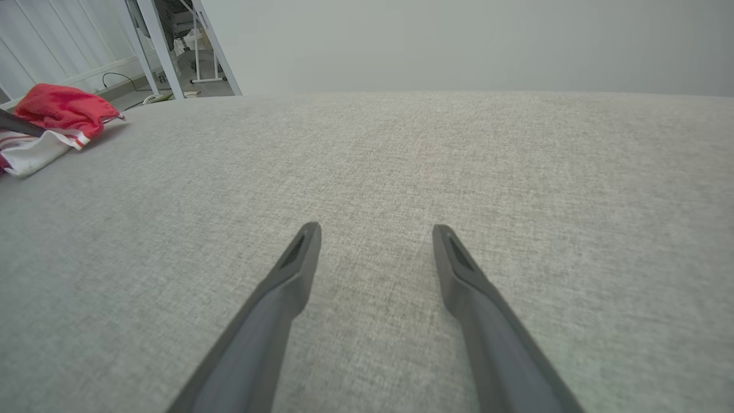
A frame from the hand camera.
Question: Camera distance of the point at (650, 393)? I need it in inches.
Answer: 2.6 in

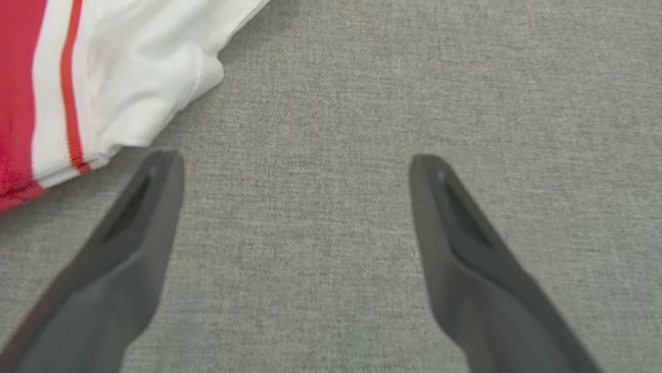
Question: Camera distance of the point at (580, 37)? I need it in inches.
Answer: 9.4 in

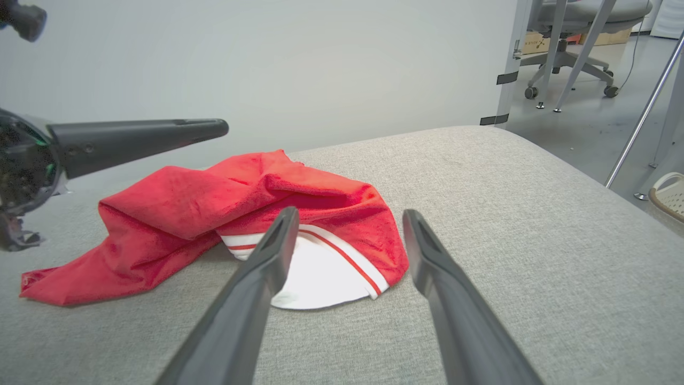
Question: Camera distance of the point at (590, 291)? I need it in inches.
Answer: 7.1 in

